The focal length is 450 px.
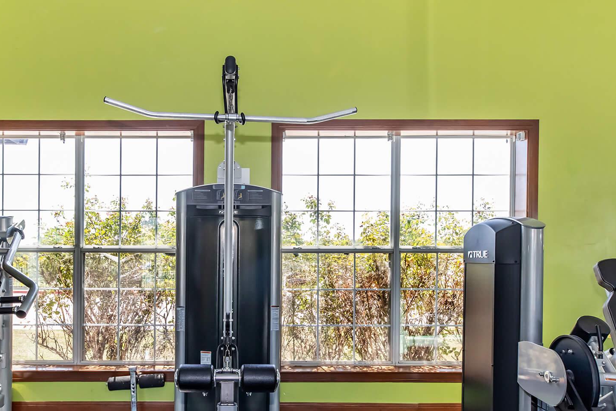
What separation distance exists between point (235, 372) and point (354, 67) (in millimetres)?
2616

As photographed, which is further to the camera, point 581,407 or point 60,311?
point 60,311

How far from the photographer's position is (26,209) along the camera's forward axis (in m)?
3.42

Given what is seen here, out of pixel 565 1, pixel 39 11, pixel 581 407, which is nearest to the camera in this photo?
pixel 581 407

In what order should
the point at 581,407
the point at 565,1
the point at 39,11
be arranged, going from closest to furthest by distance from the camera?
1. the point at 581,407
2. the point at 39,11
3. the point at 565,1

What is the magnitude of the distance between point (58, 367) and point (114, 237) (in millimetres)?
1140

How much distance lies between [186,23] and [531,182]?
9.95 ft

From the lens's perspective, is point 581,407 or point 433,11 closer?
point 581,407

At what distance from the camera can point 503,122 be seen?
12.9ft

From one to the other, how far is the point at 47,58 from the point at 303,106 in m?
2.08

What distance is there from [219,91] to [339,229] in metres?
1.48

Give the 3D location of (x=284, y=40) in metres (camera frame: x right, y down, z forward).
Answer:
(-0.21, -1.30, 3.68)

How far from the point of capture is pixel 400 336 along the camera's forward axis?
150 inches

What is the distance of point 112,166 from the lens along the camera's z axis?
353 cm

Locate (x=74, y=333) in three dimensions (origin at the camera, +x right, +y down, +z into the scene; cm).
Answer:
(-192, 105, 340)

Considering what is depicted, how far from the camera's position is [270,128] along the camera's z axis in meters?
3.61

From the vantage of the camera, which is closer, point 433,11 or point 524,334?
point 524,334

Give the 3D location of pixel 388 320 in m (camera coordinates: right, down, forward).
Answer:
(0.64, 0.96, 3.82)

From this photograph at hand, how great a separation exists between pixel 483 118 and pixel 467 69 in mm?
417

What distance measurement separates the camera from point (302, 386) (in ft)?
11.6

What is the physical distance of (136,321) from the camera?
3.50 meters

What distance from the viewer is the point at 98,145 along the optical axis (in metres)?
3.53

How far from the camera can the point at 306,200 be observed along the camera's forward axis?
376 centimetres
